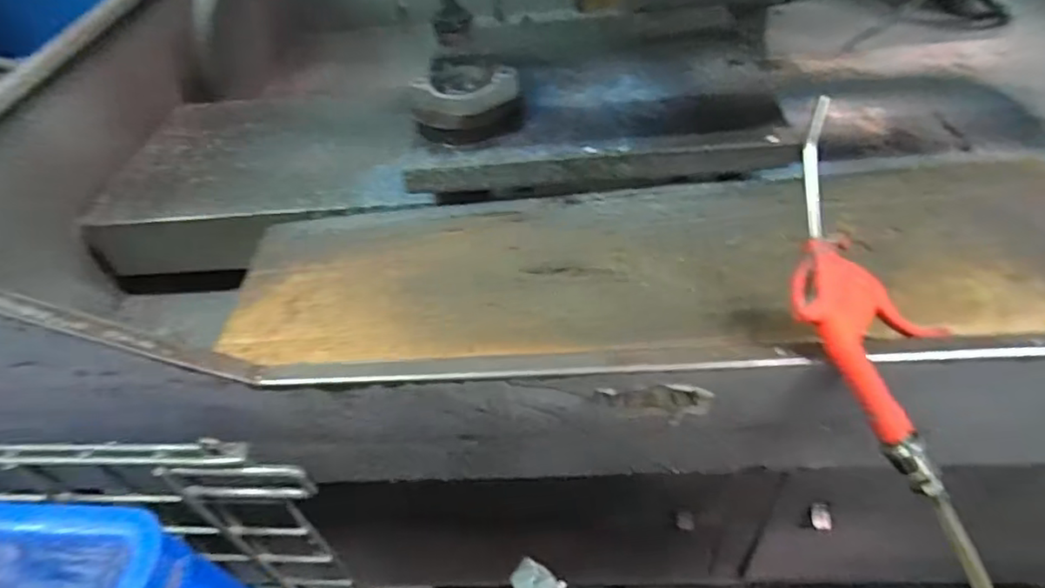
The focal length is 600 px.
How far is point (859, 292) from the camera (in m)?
0.36
